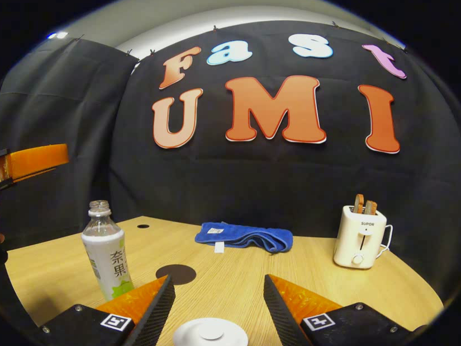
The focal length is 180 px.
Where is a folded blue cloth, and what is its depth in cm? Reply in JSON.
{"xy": [245, 237], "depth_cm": 53.1}
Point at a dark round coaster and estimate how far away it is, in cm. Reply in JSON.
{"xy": [175, 274], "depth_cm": 36.5}
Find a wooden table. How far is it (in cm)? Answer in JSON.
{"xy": [305, 268], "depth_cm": 37.0}
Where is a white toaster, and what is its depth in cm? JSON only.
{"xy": [357, 237], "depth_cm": 30.4}
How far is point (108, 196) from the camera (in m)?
0.926
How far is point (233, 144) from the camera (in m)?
0.619
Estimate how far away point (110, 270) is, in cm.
17.3
